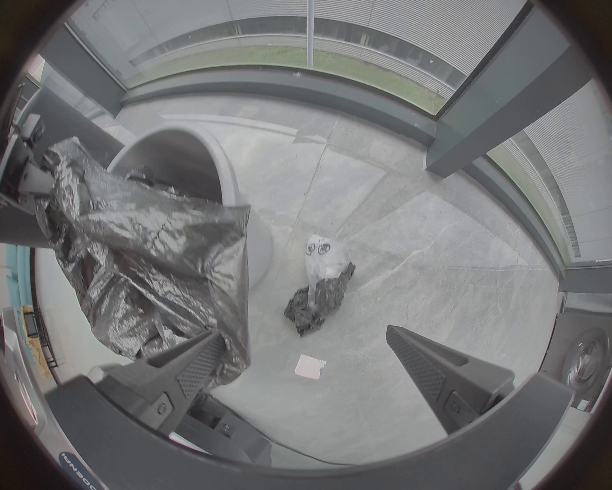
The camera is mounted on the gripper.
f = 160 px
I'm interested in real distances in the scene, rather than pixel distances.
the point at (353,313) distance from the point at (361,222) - 185 mm.
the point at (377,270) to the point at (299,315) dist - 182 mm.
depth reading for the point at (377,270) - 318 mm.
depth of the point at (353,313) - 313 mm.
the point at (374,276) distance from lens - 317 mm.
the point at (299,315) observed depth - 246 mm.
